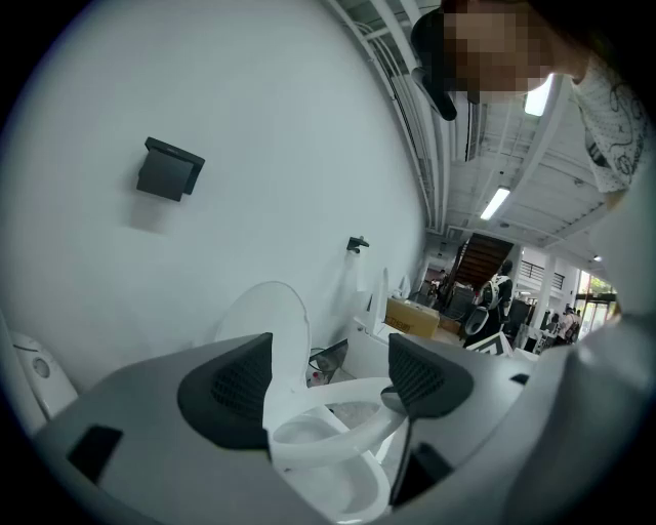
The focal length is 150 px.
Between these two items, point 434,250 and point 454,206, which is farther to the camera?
point 434,250

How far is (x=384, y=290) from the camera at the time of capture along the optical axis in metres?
1.393

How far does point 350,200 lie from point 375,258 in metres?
0.791

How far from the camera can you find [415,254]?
345.5cm

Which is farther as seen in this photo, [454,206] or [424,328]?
[454,206]

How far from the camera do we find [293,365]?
0.491 meters

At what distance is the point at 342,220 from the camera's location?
3.304 ft

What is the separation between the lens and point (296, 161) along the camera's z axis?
633 millimetres

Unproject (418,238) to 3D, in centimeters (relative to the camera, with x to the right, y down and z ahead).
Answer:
(207.7, -53.6, 327.1)

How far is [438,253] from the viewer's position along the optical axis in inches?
195.62

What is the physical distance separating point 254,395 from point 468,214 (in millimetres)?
4334

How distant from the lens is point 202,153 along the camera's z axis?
0.357 m

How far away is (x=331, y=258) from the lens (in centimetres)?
102.7

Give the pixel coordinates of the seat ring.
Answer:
(344, 419)

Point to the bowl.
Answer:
(344, 488)

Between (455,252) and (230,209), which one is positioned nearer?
(230,209)

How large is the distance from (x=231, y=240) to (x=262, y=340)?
57.6 centimetres

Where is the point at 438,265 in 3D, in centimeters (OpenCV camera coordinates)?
(419.4, 13.4, 523.1)

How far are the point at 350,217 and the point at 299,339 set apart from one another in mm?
844
